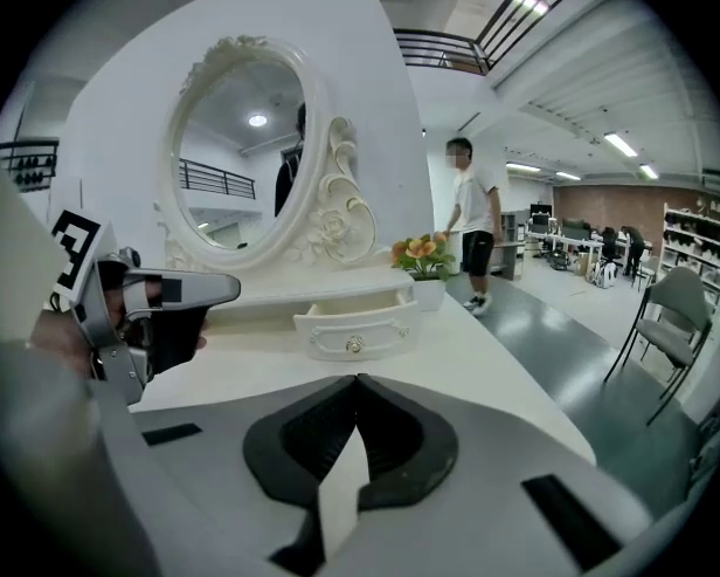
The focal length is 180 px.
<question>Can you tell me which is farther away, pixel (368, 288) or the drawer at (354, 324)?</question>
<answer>Probably pixel (368, 288).</answer>
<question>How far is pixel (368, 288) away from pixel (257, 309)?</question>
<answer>My estimate is 11.8 in.</answer>
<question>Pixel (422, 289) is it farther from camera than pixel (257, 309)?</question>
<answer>No.</answer>
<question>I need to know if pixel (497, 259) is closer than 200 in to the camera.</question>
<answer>Yes.</answer>
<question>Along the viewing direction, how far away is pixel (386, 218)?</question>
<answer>Looks like 15.0 in.</answer>
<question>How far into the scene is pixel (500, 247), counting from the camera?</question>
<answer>107.2 in or so.</answer>
